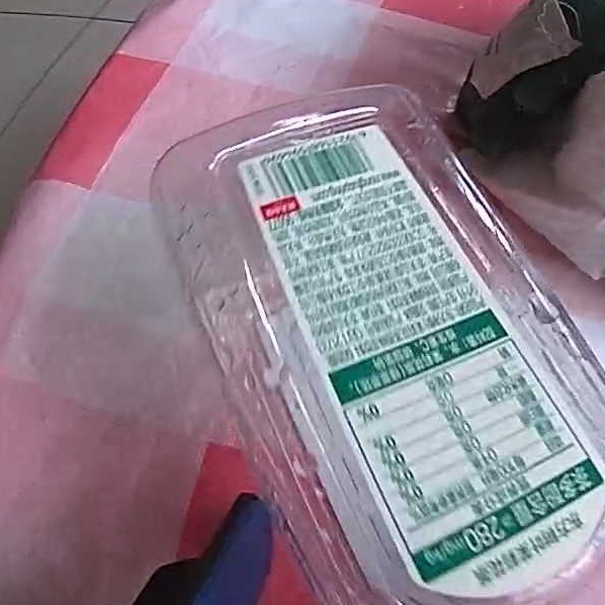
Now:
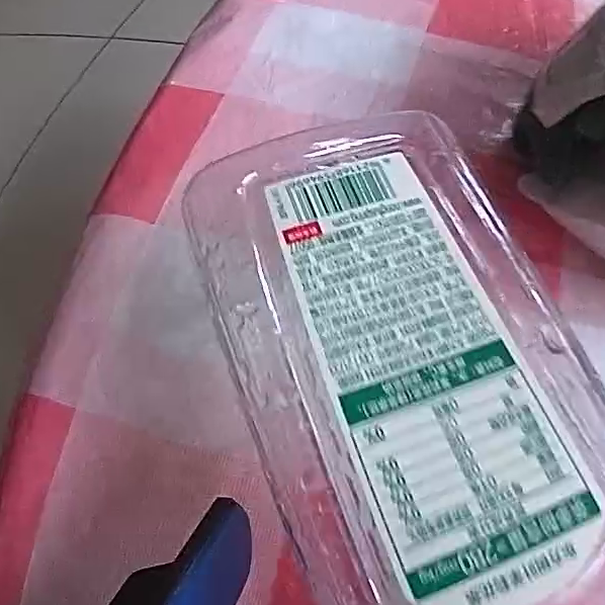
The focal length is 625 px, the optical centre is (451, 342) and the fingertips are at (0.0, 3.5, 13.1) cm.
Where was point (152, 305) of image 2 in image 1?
[83, 269]
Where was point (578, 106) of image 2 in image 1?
[515, 76]
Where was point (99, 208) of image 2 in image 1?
[38, 174]
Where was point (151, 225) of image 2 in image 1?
[87, 190]
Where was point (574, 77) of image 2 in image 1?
[512, 46]
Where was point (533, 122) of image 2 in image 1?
[472, 94]
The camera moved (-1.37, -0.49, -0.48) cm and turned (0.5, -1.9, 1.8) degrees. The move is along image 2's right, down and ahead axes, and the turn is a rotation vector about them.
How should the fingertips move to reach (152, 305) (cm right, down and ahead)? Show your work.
Match in image 1: (83, 269)
Lens distortion: too large to triangulate
Depth by eye ≈ 14.3 cm
Right of the camera ≈ -7.5 cm
Down from the camera ≈ -0.9 cm
Offset = (right, down, depth) - fingertips = (-7.5, -0.9, 14.3) - (0.0, 3.5, 13.1) = (-7.5, -4.4, 1.2) cm
Between the fingers? no
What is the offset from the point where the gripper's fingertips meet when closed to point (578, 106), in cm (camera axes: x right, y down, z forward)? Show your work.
Match in image 1: (515, 76)
Lens distortion: large, but it mostly cancels out here
Without the rotation = (515, 76) rotated by (-0.5, 1.9, -1.8) degrees = (527, 79)
Parallax in x = 527 - 578 = -51 px
Pixels from centre = 527 - 451 = 76 px
Depth = (focal length · move right - pixels from centre · move ahead) / parallax = (625 · (-1.37) - 76 · (-0.48)) / (-51) = (-856.25 - (-36.48)) / (-51) = -819.77 / (-51) = 16.1 cm
Right of the camera ≈ 3.5 cm
Down from the camera ≈ -6.5 cm
Offset = (right, down, depth) - fingertips = (3.5, -6.5, 16.1) - (0.0, 3.5, 13.1) = (3.5, -10.0, 3.0) cm
Between the fingers? no
